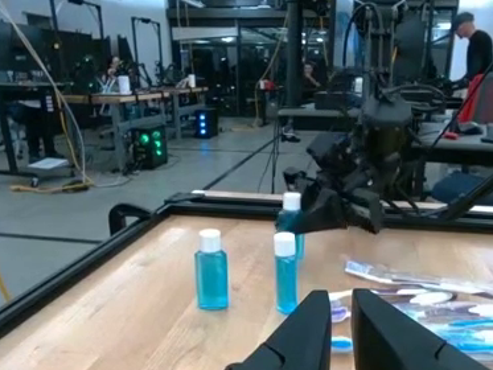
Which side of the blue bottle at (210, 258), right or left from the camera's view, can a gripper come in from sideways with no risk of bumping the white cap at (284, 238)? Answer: left
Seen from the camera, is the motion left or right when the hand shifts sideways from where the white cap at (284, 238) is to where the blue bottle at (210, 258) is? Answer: left
